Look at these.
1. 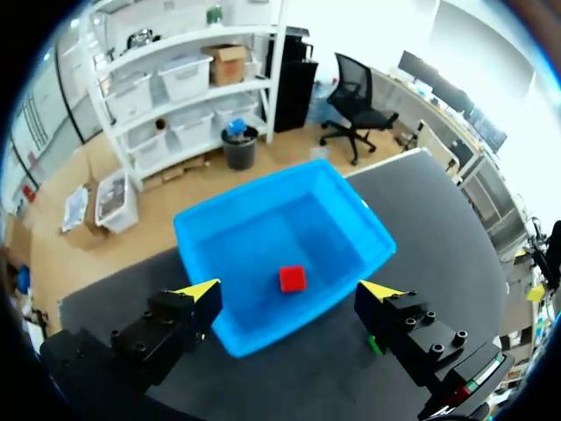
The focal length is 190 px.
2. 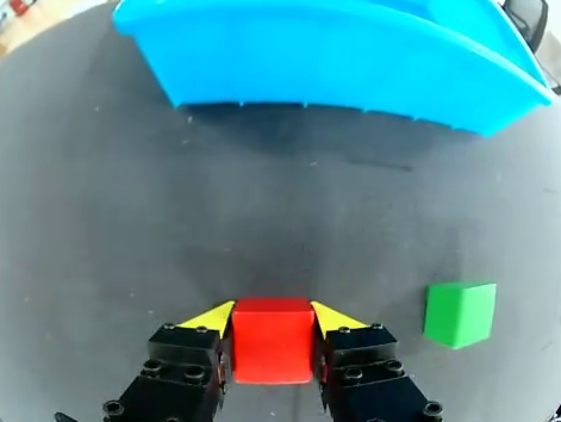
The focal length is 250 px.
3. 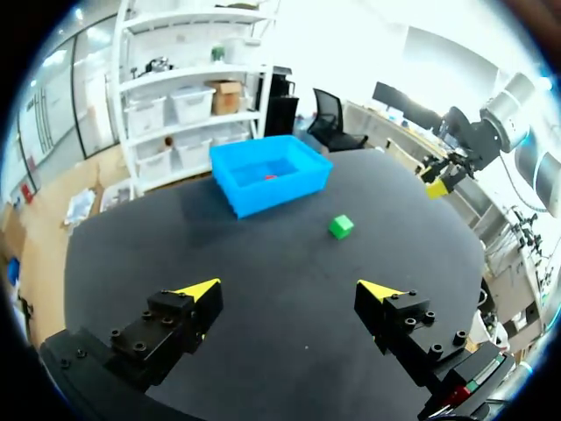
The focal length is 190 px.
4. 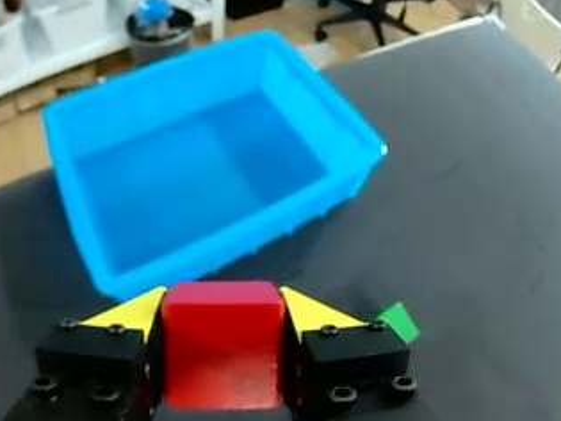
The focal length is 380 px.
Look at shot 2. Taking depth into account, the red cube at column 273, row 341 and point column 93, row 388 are 12.4 centimeters apart.
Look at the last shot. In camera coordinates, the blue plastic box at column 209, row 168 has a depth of 33.2 centimeters.
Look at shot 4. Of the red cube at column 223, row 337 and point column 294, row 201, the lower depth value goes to the red cube at column 223, row 337.
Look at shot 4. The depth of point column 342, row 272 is 30.6 centimeters.
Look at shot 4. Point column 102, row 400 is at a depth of 6.4 centimeters.
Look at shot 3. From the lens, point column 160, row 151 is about 109.4 centimeters away.
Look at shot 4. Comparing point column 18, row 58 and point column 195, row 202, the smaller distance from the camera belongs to point column 195, row 202.
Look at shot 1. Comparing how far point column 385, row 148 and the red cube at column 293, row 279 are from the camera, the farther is point column 385, row 148.
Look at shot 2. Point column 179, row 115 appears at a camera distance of 12.3 centimeters.
